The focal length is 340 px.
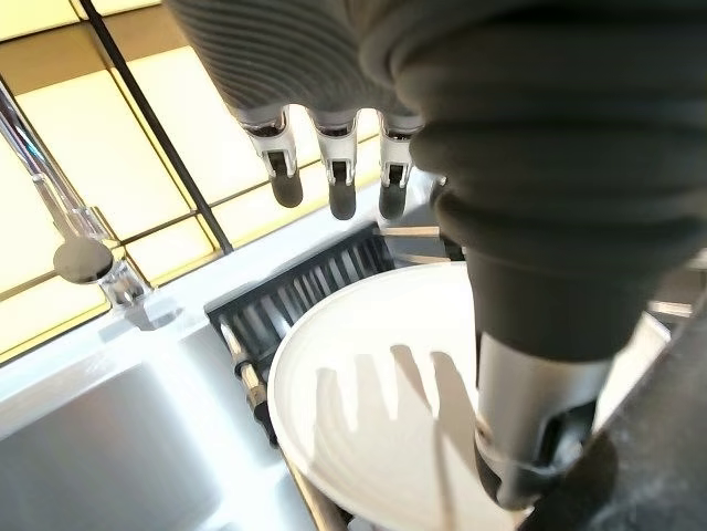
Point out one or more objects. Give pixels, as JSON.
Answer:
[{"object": "tap", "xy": [83, 252]}, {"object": "plate", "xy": [377, 412]}]

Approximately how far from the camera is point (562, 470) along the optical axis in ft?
0.263

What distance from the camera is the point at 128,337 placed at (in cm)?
38.3

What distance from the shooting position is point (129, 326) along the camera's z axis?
15.46 inches

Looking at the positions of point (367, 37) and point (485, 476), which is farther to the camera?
point (485, 476)

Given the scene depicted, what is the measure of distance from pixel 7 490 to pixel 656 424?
510mm

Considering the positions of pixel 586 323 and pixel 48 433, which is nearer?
pixel 586 323

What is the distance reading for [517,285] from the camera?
5.9cm

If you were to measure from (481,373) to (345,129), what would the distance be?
0.101 metres

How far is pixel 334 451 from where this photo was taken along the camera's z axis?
0.137 meters

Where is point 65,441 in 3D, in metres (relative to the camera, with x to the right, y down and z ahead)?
(-0.295, 0.155, 0.348)

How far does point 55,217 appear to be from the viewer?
355mm

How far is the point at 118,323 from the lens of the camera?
39.6 cm

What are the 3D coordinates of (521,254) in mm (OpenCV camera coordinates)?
(26, -5, 56)

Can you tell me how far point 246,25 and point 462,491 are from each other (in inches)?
5.57

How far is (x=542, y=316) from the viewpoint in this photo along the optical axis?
0.059 m

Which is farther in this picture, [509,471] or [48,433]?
[48,433]

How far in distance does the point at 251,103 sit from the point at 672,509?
14.0 cm
